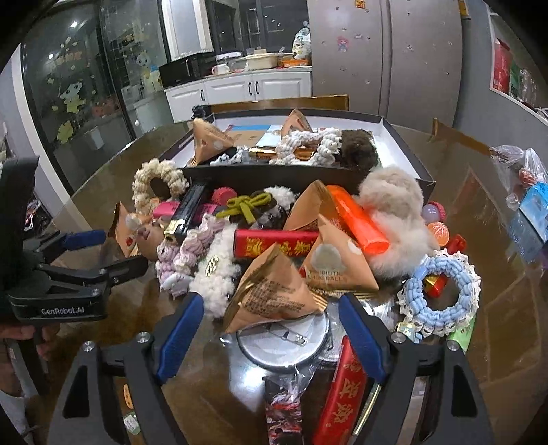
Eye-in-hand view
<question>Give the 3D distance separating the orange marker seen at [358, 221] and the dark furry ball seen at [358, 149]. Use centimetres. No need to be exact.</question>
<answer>6 centimetres</answer>
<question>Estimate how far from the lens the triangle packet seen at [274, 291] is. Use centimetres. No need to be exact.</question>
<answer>10 centimetres</answer>
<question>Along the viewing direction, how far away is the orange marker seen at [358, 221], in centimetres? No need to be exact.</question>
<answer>13 centimetres</answer>
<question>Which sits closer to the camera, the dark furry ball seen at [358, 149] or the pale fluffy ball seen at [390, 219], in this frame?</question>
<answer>The pale fluffy ball</answer>
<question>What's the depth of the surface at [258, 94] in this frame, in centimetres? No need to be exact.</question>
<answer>136 centimetres</answer>
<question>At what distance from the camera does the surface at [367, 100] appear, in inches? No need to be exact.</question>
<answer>35 inches</answer>
